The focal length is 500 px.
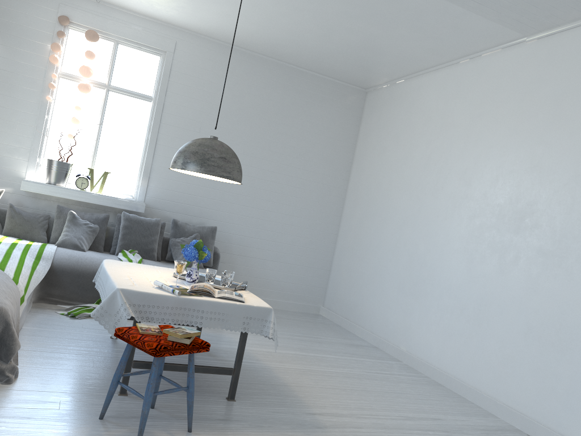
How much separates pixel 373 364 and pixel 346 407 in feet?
5.29

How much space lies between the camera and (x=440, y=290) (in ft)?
18.5

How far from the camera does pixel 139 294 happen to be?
3.33 m

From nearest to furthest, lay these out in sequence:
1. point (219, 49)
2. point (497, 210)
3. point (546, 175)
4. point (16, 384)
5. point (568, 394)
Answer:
point (16, 384), point (568, 394), point (546, 175), point (497, 210), point (219, 49)

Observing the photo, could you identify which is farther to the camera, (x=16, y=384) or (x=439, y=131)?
(x=439, y=131)

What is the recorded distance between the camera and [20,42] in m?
6.24

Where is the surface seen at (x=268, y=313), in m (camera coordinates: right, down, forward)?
(-0.16, 0.63, 3.69)

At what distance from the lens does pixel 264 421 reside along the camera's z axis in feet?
11.2

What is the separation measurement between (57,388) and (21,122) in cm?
429

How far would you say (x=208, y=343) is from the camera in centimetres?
303

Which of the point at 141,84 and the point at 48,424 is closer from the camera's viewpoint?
the point at 48,424

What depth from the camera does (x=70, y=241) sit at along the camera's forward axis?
5844mm

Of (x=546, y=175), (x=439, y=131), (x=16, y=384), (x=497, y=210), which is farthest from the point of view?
(x=439, y=131)

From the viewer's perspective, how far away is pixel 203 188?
7.25m

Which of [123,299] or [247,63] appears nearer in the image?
[123,299]

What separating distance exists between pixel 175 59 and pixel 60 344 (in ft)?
14.2

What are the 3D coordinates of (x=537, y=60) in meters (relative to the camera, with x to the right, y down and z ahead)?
(2.43, -1.64, 4.95)

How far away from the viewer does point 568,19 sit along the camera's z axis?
15.0 ft

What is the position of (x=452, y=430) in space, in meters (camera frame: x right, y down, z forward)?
(1.28, 1.61, 3.99)

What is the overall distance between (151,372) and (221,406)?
912mm

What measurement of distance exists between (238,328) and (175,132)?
4.18 metres

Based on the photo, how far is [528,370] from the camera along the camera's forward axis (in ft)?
14.5

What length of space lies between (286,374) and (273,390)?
487 mm
